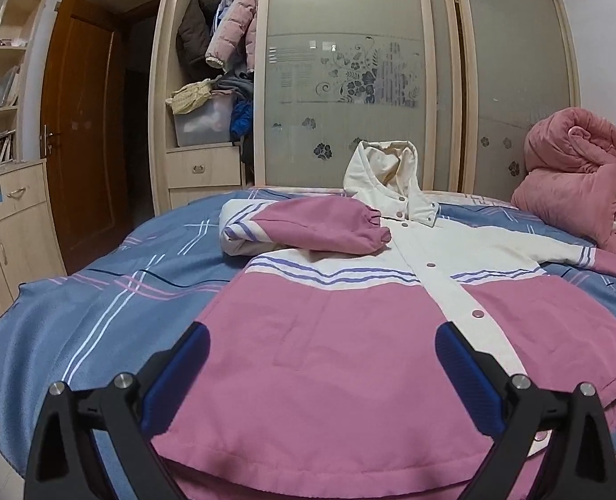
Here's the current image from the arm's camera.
Where along the depth axis is the point at (x=239, y=325), counting from the camera in mm? Answer: 253 mm
Guess how far the point at (x=451, y=157) is from the lens. [mm] Answer: 1148 mm
How far does the camera sit from the point at (x=367, y=56) in mm? Answer: 991 mm
Pick the nearer of the point at (x=346, y=293) and the point at (x=448, y=434). Answer: the point at (x=448, y=434)
is the point at (x=427, y=306) behind the point at (x=425, y=421) depth-wise Answer: yes
